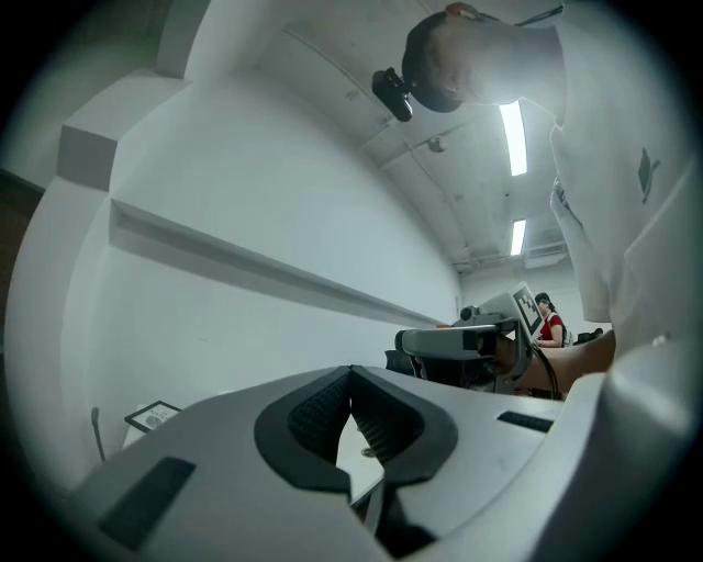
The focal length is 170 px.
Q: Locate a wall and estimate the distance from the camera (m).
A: [275, 220], 0.77m
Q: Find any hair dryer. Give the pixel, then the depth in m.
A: Hair dryer not visible
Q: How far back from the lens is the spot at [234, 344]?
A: Approx. 0.68m
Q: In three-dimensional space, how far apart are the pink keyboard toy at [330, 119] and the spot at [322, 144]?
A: Not visible
